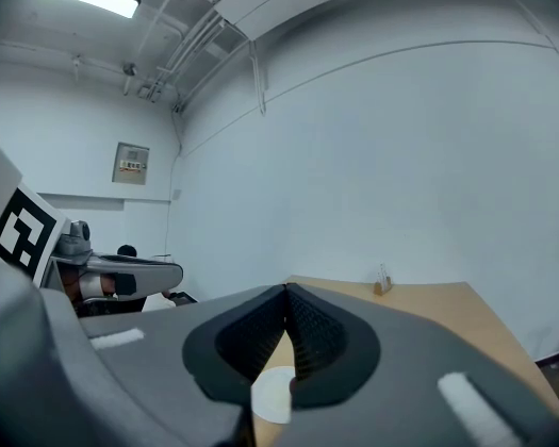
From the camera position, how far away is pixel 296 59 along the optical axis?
0.90m

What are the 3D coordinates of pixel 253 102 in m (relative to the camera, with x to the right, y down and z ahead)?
(-0.234, -1.027, 1.158)

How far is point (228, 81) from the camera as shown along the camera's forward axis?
1379 millimetres

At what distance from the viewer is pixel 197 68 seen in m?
1.33

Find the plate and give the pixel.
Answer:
(270, 393)

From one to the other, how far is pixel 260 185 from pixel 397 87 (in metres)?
1.05

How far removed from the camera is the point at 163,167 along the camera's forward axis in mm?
1904

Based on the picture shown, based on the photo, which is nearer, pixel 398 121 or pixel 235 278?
pixel 398 121

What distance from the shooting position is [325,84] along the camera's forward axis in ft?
2.60

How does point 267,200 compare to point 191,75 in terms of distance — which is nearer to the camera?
point 267,200

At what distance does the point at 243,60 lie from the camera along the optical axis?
49.10 inches

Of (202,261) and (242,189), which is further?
(202,261)

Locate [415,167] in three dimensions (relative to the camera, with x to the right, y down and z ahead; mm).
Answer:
(626, -246, 569)

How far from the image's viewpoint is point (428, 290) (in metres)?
0.51

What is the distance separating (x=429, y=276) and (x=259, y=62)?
2121mm

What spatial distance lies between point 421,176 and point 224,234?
1.44 metres

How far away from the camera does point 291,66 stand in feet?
3.07

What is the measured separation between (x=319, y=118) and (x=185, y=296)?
8.307 feet
